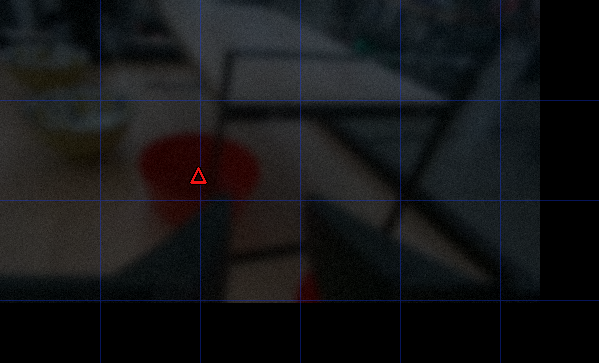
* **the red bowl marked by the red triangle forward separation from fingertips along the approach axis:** 241 millimetres
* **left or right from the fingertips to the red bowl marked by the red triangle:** Left
